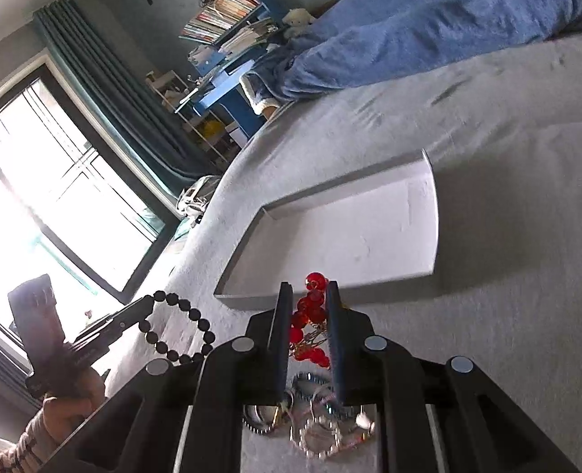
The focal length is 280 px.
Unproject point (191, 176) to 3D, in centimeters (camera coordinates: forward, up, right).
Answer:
(199.8, 44.9, -76.1)

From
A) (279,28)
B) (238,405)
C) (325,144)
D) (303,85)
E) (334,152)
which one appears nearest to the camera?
(238,405)

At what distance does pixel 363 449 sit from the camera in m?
0.162

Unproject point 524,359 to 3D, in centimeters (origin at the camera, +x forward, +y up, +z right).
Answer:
(13.1, -9.1, 16.5)

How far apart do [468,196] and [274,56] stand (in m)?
1.094

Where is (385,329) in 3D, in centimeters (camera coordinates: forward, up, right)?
(23.1, -8.5, 8.4)

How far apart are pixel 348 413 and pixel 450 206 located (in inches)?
9.33

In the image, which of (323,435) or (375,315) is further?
(375,315)

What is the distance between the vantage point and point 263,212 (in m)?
0.486

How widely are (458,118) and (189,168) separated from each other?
2016mm

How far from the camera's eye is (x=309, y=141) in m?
0.672

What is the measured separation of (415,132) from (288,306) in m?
0.432

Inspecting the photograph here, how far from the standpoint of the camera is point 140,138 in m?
1.745

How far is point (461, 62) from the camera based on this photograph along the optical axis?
1.721 feet

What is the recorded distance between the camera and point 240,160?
31.48 inches

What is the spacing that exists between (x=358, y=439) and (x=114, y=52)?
2547 mm

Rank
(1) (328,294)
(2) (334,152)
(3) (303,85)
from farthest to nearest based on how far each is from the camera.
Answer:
(3) (303,85)
(2) (334,152)
(1) (328,294)

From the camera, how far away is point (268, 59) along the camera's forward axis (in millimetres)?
1013

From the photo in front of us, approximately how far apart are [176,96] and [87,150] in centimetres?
85.7

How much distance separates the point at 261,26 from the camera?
3.508 ft

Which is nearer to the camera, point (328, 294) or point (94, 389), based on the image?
point (328, 294)

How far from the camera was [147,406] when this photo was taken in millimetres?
49

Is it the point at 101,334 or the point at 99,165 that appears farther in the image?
the point at 99,165
